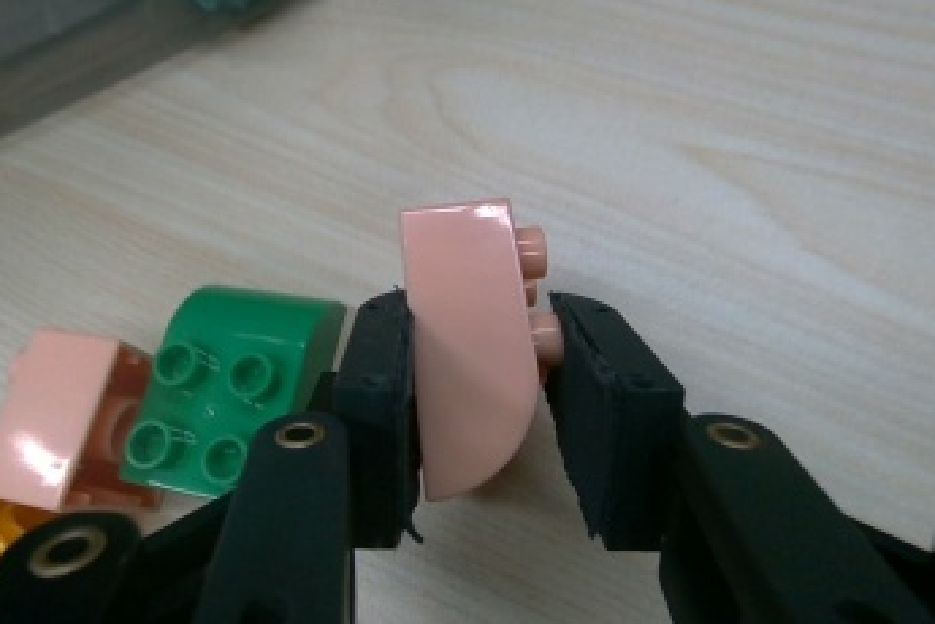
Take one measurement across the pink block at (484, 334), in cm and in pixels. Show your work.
Actual size ≈ 4.1 cm
Edges: (472, 205), (497, 469)
Apparent size = sqrt((497 - 472)^2 + (469 - 205)^2) = 265 px
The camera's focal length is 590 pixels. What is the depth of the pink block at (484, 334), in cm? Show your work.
Depth = focal length * actual size / apparent size = 590 * 4.1 / 265 = 9.1 cm
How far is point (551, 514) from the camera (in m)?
0.121
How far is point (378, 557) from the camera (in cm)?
12.2
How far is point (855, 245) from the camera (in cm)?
13.2
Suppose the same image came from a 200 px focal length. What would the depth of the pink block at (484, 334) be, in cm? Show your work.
Depth = focal length * actual size / apparent size = 200 * 4.1 / 265 = 3.1 cm
